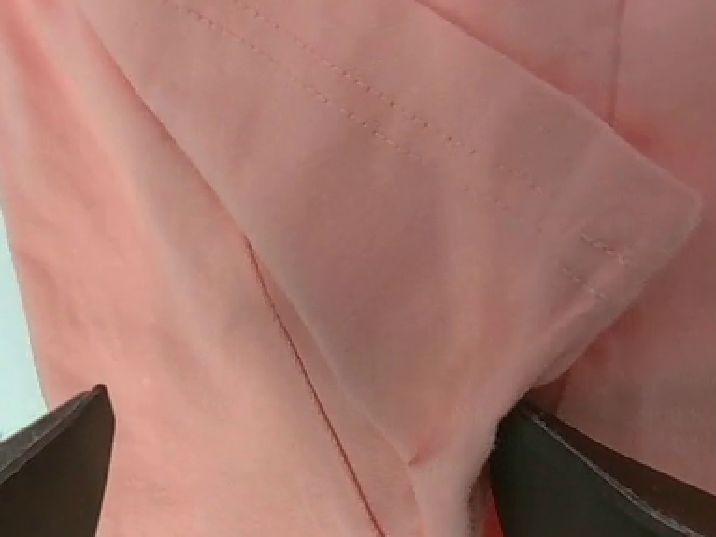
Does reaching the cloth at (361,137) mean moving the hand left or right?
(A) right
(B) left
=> A
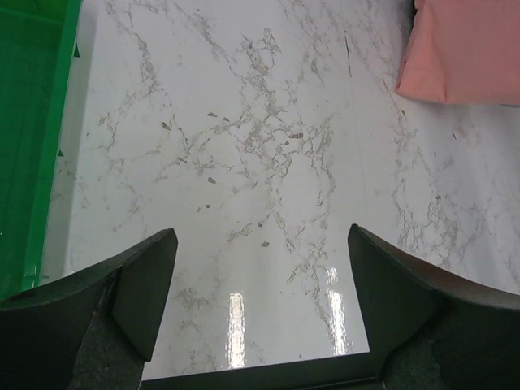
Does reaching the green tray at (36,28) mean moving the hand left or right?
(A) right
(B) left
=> B
